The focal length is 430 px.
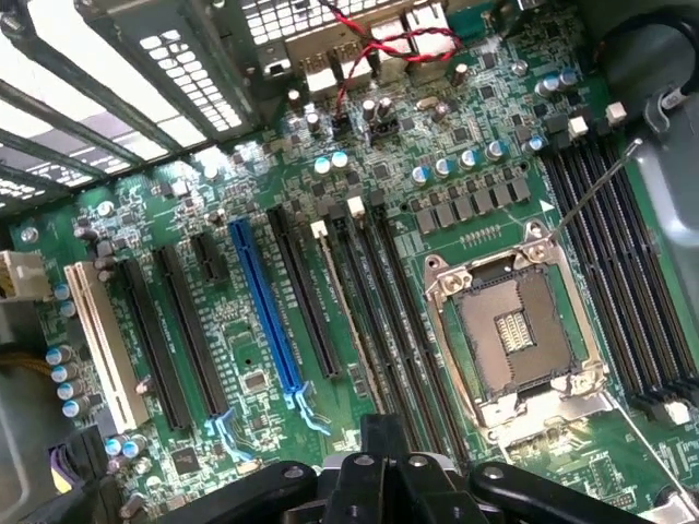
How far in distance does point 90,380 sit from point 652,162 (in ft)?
1.027

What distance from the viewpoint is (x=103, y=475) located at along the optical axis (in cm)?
21.1

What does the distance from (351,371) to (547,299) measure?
0.109 metres

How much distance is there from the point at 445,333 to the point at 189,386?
13.5 cm

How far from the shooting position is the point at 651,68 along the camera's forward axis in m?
0.198

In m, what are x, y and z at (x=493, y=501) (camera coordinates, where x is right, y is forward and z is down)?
(0.030, 0.088, 0.049)

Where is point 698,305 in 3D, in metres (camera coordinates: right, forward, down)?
(0.180, 0.219, 0.020)

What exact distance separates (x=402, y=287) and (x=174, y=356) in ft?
0.405

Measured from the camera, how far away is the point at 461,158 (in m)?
0.218

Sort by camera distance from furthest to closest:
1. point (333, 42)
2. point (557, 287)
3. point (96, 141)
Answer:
point (557, 287)
point (333, 42)
point (96, 141)

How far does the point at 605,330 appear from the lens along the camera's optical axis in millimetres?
221

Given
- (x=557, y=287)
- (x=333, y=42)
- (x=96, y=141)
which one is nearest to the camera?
(x=96, y=141)

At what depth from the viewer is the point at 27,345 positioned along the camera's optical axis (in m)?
0.215

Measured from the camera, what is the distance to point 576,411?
213 millimetres

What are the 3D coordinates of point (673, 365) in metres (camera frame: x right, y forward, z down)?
(0.169, 0.221, 0.051)

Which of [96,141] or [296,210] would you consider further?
[296,210]

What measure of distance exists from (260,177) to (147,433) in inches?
5.75

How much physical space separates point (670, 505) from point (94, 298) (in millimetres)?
272

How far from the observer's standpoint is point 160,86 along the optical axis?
0.157 metres

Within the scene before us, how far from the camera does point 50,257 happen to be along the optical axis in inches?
8.79

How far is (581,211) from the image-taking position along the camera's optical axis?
22.4cm

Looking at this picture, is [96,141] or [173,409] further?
[173,409]
